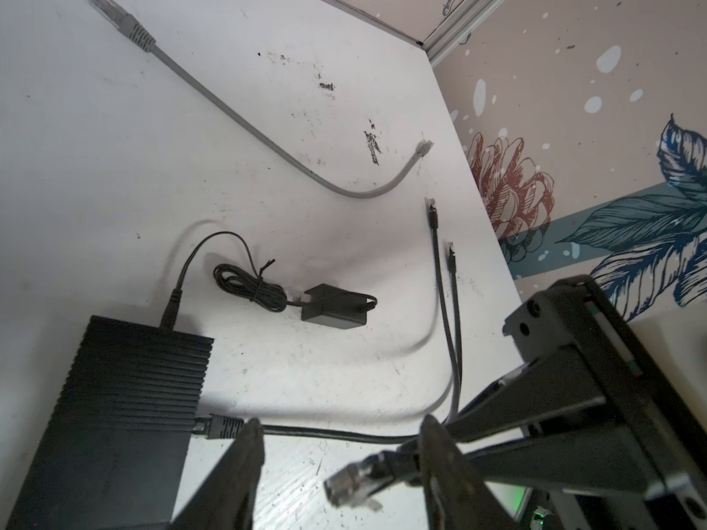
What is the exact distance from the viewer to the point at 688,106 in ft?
1.46

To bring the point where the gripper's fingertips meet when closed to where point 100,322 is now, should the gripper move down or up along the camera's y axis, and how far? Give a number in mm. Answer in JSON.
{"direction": "up", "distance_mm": 20}

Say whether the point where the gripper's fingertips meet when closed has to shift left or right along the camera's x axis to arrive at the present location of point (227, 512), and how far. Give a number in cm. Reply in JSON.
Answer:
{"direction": "left", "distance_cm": 2.4}

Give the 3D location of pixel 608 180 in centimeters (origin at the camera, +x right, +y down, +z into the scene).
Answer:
(43.0, -13.4, 52.3)

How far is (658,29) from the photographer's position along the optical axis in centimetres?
44.8

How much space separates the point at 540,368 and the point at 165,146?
27.6 cm

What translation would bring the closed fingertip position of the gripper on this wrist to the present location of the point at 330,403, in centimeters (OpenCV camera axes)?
(-1.6, 6.4, 16.8)

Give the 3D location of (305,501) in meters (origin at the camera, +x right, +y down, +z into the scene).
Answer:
(-0.037, 0.167, 0.227)

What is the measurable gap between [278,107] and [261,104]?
2.0cm

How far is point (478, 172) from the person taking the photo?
2.187ft

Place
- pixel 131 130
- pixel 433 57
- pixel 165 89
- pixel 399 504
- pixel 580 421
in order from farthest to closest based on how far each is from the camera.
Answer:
pixel 433 57, pixel 399 504, pixel 165 89, pixel 131 130, pixel 580 421

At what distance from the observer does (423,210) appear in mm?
449

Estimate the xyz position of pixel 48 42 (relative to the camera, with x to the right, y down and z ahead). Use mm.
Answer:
(-211, -144, 192)

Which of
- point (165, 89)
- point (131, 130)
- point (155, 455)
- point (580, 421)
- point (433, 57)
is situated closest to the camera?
point (580, 421)

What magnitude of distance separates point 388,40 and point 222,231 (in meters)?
0.49

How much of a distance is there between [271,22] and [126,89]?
206mm

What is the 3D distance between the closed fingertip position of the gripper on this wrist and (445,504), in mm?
35

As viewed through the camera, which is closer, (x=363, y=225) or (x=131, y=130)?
(x=131, y=130)

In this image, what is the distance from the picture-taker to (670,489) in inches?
4.09

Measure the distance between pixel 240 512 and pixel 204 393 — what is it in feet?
0.48

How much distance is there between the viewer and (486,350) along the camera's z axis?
45.9cm

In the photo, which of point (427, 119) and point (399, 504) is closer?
point (399, 504)

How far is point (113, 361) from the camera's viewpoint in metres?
0.15

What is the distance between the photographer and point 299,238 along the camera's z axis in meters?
0.29

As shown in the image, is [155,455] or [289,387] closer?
[155,455]

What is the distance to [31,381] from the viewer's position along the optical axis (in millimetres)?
150
